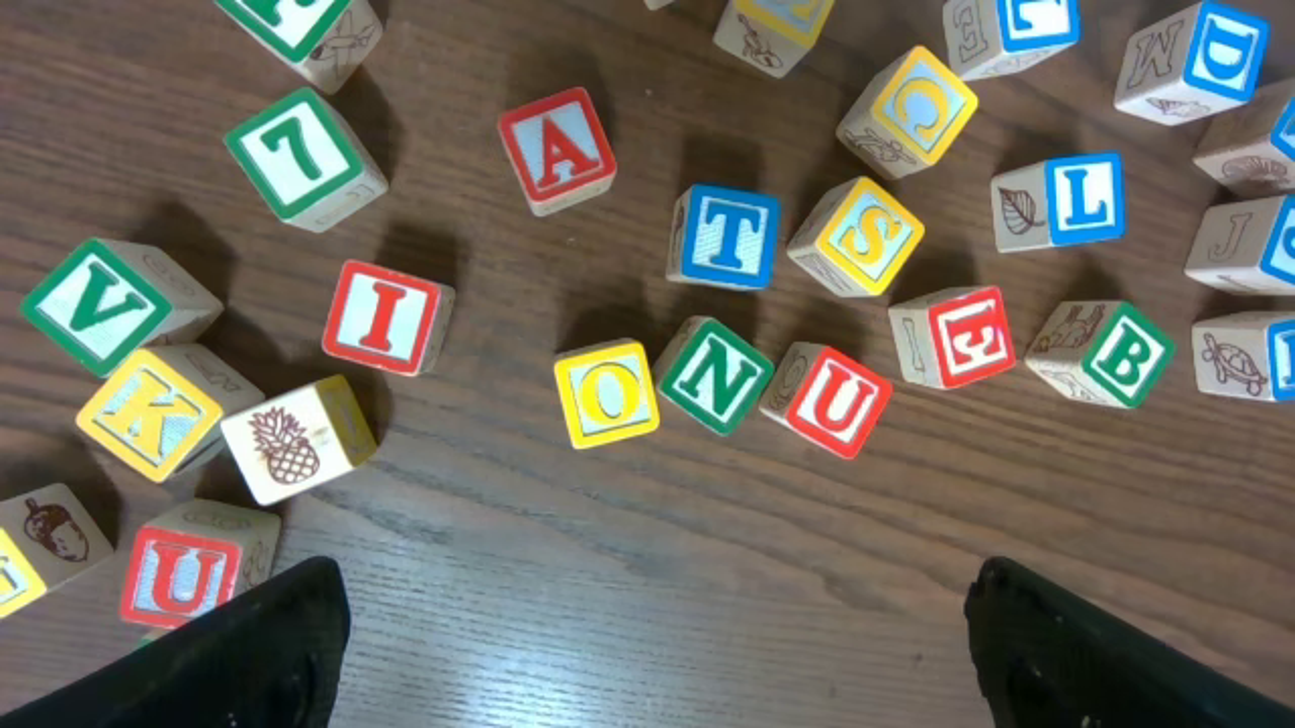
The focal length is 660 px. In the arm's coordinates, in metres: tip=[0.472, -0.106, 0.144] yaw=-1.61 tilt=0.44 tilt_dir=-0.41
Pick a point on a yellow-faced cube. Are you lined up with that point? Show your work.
Yellow-faced cube: pixel (603, 373)
Going straight down, the gripper lands at: (586, 449)
Error right in the picture ≈ 0.005 m
Error up in the picture ≈ 0.025 m
Picture right, in the arm's axes = (cos(yaw), sin(yaw)) = (cos(-1.61), sin(-1.61)) = (-0.039, -0.999)
Picture up, in the arm's axes = (-sin(yaw), cos(yaw)) = (0.999, -0.039)
Move = error right × picture right + error up × picture up = 0.005 × (-0.039, -0.999) + 0.025 × (0.999, -0.039) = (0.025, -0.006) m
Goal = tip + move = (0.472, -0.106) + (0.025, -0.006) = (0.497, -0.112) m
Distance to move = √(0.025² + (-0.006)²) = 0.026 m
Lined up (within 0.02 m)? 0.026 ≥ 0.02, so no
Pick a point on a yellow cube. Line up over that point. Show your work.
Yellow cube: pixel (852, 245)
Going straight down, the gripper lands at: (586, 449)
Error right in the picture ≈ 0.088 m
Error up in the picture ≈ 0.068 m
Picture right, in the arm's axes = (cos(yaw), sin(yaw)) = (cos(-1.61), sin(-1.61)) = (-0.039, -0.999)
Picture up, in the arm's axes = (-sin(yaw), cos(yaw)) = (0.999, -0.039)
Move = error right × picture right + error up × picture up = 0.088 × (-0.039, -0.999) + 0.068 × (0.999, -0.039) = (0.065, -0.091) m
Goal = tip + move = (0.472, -0.106) + (0.065, -0.091) = (0.537, -0.197) m
Distance to move = √(0.065² + (-0.091)²) = 0.112 m
Lined up to begin with (within 0.02 m)? 0.112 ≥ 0.02, so no
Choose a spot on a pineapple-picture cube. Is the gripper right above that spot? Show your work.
Pineapple-picture cube: pixel (298, 437)
Going straight down, the gripper lands at: (586, 449)
Error right in the picture ≈ -0.087 m
Error up in the picture ≈ 0.005 m
Picture right, in the arm's axes = (cos(yaw), sin(yaw)) = (cos(-1.61), sin(-1.61)) = (-0.039, -0.999)
Picture up, in the arm's axes = (-sin(yaw), cos(yaw)) = (0.999, -0.039)
Move = error right × picture right + error up × picture up = -0.087 × (-0.039, -0.999) + 0.005 × (0.999, -0.039) = (0.008, 0.087) m
Goal = tip + move = (0.472, -0.106) + (0.008, 0.087) = (0.480, -0.019) m
Distance to move = √(0.008² + 0.087²) = 0.087 m
Lined up (within 0.02 m)? 0.087 ≥ 0.02, so no
